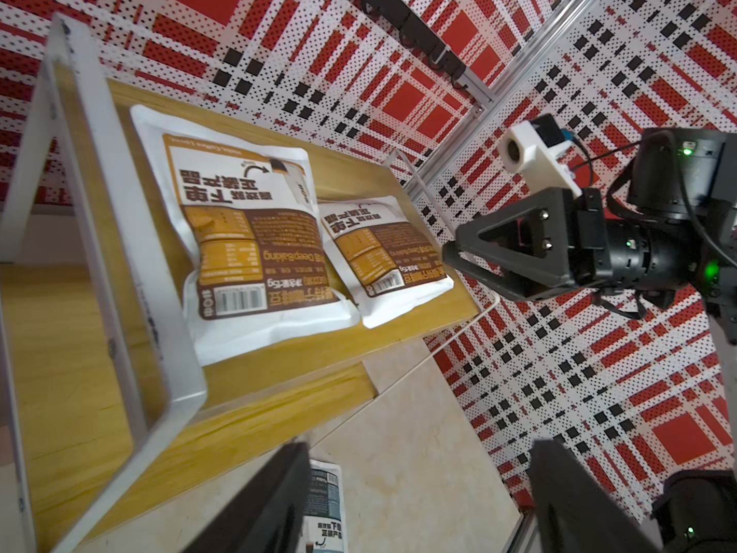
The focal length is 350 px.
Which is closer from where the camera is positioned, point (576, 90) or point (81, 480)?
point (81, 480)

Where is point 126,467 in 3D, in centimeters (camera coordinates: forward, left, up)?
(14.5, 8.6, -6.5)

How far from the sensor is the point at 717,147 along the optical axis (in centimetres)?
20.9

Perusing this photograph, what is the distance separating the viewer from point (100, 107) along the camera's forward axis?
17.2cm

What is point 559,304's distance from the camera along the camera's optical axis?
2.260ft

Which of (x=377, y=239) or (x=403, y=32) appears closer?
(x=377, y=239)

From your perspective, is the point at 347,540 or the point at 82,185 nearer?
the point at 82,185

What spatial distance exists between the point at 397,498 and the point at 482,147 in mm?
689

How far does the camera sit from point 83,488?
254mm

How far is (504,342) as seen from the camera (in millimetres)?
774

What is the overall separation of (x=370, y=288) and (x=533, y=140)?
188 mm

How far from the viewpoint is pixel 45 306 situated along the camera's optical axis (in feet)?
0.972

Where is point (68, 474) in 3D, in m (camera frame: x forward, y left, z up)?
(0.254, 0.184, -0.115)

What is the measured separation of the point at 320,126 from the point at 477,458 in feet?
2.271

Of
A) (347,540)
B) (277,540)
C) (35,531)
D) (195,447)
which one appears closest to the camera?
(277,540)

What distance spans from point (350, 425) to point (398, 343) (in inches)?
15.66

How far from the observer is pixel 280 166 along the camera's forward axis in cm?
21.5

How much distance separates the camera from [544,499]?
81 millimetres

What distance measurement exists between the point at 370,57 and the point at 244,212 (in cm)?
49.0

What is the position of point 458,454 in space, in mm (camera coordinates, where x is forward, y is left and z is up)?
(692, -185, -331)

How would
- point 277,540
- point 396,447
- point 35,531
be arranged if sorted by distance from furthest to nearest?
point 396,447, point 35,531, point 277,540

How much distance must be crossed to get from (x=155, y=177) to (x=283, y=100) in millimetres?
461

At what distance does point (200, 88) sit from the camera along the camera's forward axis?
0.504 meters
